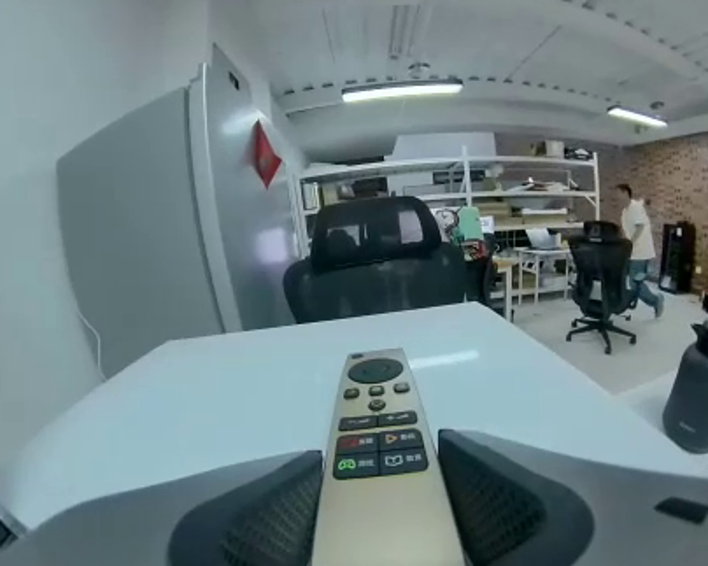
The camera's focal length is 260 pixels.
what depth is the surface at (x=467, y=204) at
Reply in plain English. The camera is separated from the surface at (x=467, y=204) by 2.98m.
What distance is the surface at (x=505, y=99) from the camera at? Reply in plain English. The surface at (x=505, y=99) sits 2.84m from the camera.
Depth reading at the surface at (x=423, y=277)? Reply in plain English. Seen from the camera, the surface at (x=423, y=277) lies at a depth of 0.72m.
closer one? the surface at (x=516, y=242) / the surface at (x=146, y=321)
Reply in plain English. Looking at the surface at (x=516, y=242) and the surface at (x=146, y=321), the camera sits closer to the surface at (x=146, y=321).
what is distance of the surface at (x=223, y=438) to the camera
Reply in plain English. In this image, the depth of the surface at (x=223, y=438) is roughly 0.13m.
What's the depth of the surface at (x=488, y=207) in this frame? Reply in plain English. In camera coordinates, the surface at (x=488, y=207) has a depth of 2.99m.
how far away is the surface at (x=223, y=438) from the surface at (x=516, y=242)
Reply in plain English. A straight line from the surface at (x=516, y=242) to the surface at (x=223, y=438) would be 3.71m long.
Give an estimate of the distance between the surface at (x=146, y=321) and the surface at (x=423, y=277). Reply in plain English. The surface at (x=146, y=321) and the surface at (x=423, y=277) are 0.71m apart.
